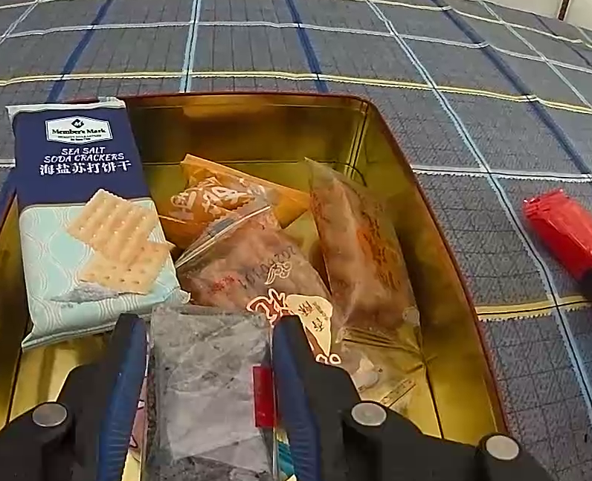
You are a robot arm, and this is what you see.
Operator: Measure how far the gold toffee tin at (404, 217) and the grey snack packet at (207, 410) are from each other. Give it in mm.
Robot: I'd say 133 mm.
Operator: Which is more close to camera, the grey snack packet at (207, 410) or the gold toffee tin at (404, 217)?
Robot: I'd say the grey snack packet.
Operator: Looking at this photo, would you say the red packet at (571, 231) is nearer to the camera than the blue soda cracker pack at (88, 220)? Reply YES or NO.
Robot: NO
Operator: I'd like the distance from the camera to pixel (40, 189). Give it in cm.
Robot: The camera is 15.5 cm from pixel (40, 189).
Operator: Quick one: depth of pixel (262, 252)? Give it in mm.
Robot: I'd say 177 mm.
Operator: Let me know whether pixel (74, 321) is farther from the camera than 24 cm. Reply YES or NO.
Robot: NO
